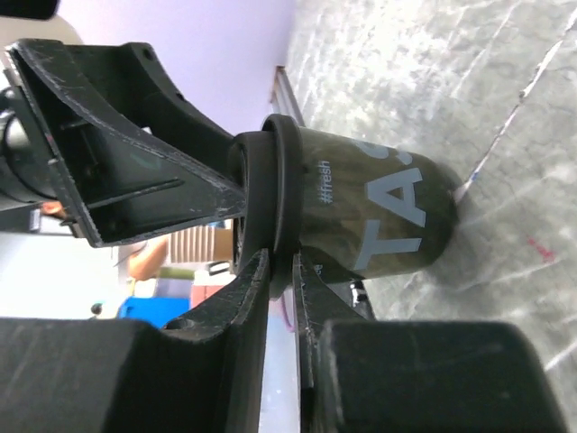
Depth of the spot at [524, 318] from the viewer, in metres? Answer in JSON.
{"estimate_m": 0.139}
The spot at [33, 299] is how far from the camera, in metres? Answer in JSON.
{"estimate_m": 2.428}
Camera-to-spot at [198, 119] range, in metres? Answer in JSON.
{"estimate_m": 0.217}
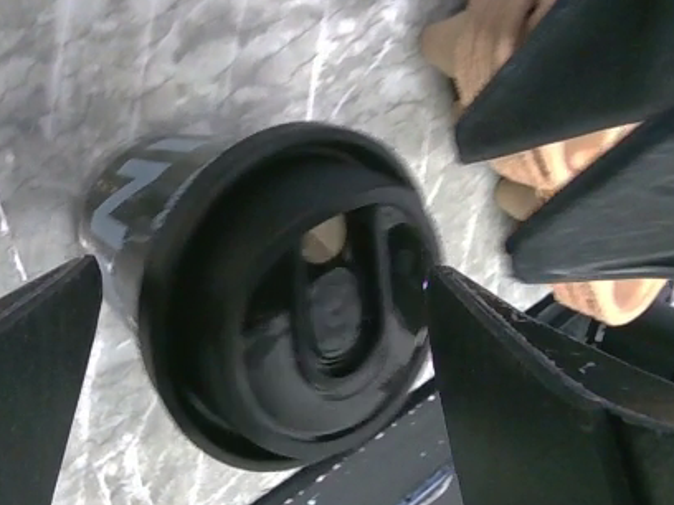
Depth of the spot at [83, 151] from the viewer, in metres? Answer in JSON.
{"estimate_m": 0.210}
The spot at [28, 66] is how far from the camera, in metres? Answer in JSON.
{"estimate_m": 0.191}
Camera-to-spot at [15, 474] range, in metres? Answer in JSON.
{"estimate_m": 0.105}
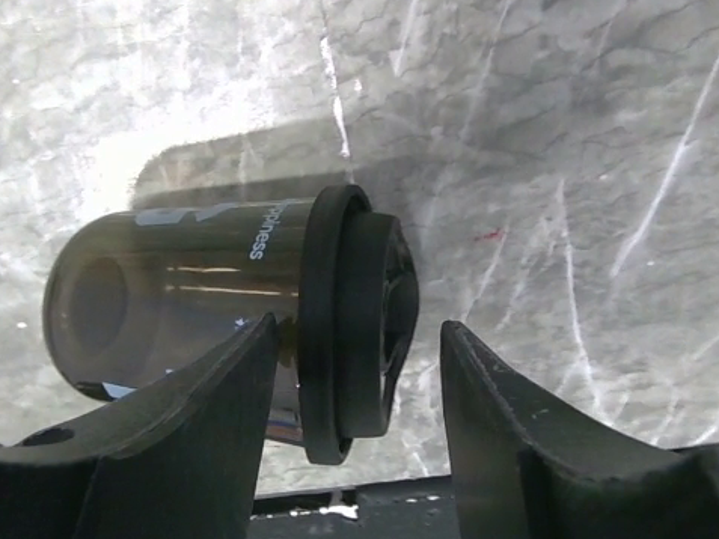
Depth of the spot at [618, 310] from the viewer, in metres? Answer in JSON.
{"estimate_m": 0.243}
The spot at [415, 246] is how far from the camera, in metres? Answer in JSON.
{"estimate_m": 0.231}
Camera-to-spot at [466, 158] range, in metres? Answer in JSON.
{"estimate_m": 0.213}
